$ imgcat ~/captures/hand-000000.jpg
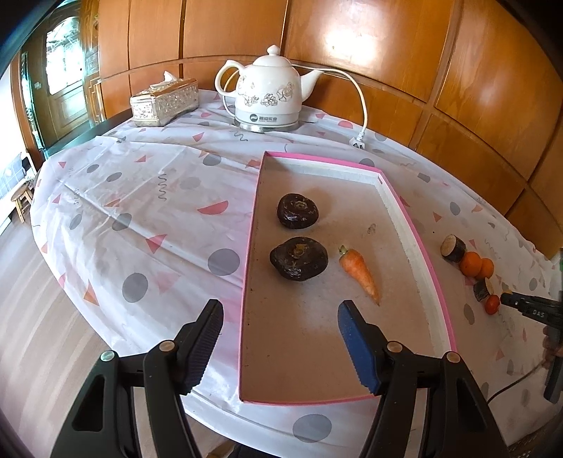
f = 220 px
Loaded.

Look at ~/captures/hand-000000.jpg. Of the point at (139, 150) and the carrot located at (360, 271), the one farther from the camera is the point at (139, 150).
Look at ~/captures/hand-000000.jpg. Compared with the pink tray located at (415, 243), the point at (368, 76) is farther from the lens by 14.3 centimetres.
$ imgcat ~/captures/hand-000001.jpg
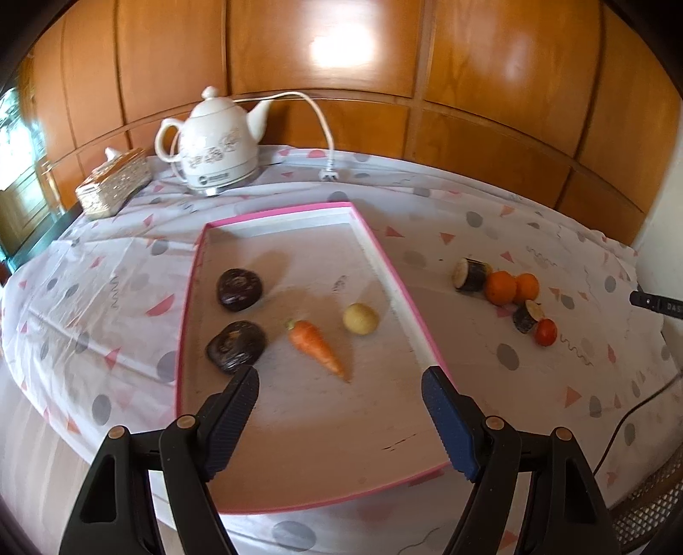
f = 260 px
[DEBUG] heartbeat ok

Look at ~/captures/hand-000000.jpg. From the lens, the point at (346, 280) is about 20.3 centimetres away.
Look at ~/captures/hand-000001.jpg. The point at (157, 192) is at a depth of 42.4 centimetres.
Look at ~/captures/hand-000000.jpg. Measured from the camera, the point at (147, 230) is 21.6 centimetres away.
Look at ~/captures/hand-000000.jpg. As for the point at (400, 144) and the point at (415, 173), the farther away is the point at (400, 144).
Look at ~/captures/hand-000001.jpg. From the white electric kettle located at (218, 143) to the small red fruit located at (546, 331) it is 52.8 centimetres.
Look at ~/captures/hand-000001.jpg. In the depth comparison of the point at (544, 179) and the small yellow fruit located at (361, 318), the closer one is the small yellow fruit located at (361, 318).
